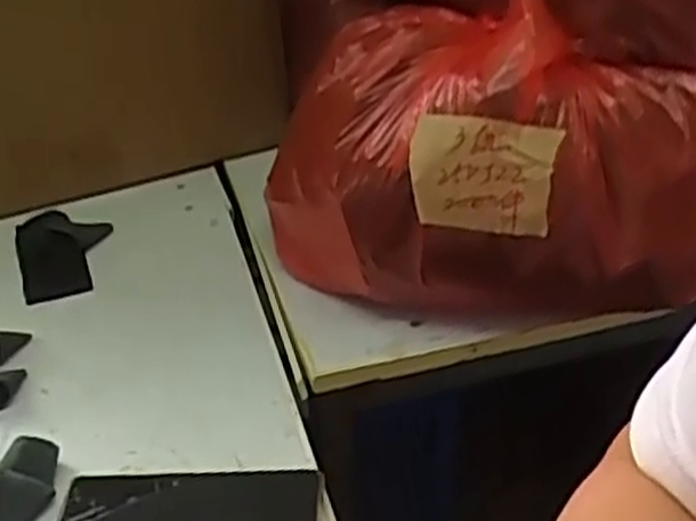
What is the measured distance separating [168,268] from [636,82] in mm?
410

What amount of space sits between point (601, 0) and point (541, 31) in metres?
0.049

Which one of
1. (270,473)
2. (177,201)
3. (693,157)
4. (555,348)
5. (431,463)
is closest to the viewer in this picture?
(270,473)

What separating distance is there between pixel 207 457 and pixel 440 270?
0.207 m

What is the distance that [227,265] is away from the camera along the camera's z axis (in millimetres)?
798

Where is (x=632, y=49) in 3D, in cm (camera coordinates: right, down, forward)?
(20.5, -15.2, 65.4)

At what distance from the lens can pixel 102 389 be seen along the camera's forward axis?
0.674 m

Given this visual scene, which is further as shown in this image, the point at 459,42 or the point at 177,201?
the point at 177,201

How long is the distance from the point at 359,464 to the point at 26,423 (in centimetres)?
39.6

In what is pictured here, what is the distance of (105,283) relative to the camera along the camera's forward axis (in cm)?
77.1

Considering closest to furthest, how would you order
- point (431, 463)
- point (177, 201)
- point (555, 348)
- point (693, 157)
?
point (693, 157) < point (555, 348) < point (177, 201) < point (431, 463)

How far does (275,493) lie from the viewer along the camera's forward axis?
579 millimetres

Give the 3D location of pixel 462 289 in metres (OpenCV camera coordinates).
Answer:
(0.083, 0.021, 0.652)

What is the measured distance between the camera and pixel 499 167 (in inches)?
23.50

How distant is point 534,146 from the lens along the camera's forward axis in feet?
1.963

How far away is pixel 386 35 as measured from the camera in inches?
26.22

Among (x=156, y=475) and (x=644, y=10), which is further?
(x=644, y=10)

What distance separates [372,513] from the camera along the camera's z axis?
0.981m

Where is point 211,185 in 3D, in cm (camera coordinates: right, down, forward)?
(-13.0, -7.2, 86.7)

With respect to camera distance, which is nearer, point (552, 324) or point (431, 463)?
point (552, 324)

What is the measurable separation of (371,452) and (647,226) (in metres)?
0.417

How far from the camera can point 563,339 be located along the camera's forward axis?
71.8cm

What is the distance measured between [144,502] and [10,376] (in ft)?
0.517
